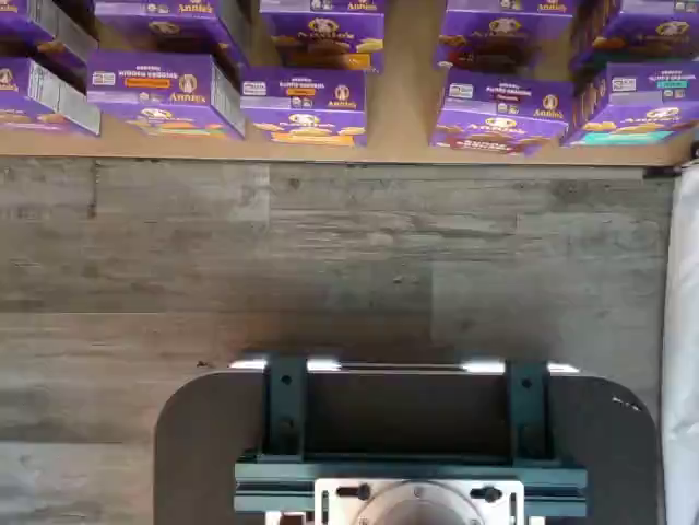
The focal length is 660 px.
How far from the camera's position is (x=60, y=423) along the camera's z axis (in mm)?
1000

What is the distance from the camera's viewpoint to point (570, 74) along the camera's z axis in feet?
2.899

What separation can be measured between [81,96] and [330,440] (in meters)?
0.559

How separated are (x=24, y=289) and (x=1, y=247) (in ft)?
0.234

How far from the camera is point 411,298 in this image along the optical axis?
98.6 centimetres

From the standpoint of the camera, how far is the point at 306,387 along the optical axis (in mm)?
636

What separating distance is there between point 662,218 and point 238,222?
626 mm

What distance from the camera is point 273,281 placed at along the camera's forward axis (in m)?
0.990

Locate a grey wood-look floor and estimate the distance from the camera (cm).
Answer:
(328, 252), 98.8 cm

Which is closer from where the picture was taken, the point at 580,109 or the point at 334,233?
the point at 580,109

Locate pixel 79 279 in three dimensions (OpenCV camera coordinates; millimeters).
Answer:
(-420, 8, 996)

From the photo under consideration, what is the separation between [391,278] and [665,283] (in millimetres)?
402

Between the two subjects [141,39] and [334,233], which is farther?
[334,233]

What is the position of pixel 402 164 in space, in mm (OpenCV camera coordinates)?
(64, -160, 963)

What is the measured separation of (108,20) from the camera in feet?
2.401

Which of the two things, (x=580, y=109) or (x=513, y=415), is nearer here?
(x=513, y=415)

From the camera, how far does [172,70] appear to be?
2.362ft

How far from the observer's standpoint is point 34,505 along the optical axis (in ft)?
3.292
